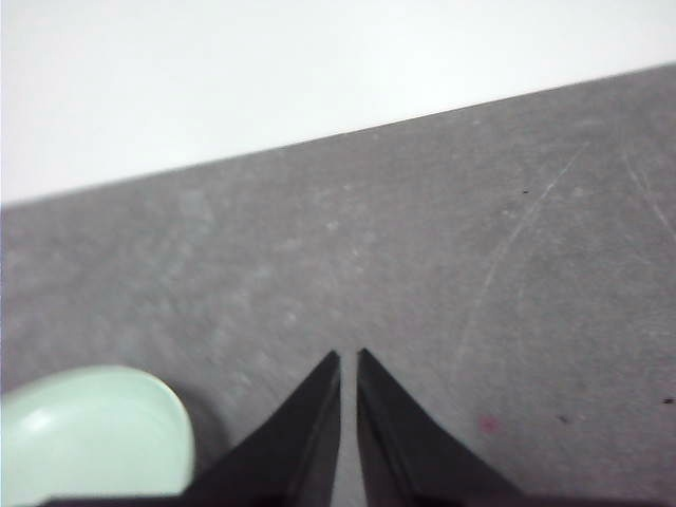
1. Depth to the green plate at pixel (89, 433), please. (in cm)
Depth: 30.7 cm.
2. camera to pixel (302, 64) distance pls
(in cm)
I'd estimate 64.5 cm.
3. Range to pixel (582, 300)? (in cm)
Depth: 31.2 cm.
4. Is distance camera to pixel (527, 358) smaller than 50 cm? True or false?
true
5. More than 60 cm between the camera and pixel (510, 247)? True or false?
false
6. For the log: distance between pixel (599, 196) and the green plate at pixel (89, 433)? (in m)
Around 0.430 m.
